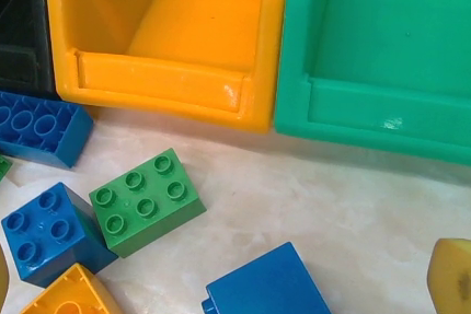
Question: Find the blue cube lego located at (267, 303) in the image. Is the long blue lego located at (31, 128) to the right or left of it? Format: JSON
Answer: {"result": "left"}

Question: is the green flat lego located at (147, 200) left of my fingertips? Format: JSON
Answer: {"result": true}

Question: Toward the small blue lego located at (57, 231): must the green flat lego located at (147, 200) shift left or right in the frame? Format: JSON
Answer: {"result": "left"}

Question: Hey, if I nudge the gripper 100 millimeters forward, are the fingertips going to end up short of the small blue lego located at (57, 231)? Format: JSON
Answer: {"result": false}

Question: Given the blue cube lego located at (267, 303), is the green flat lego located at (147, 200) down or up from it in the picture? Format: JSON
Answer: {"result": "up"}

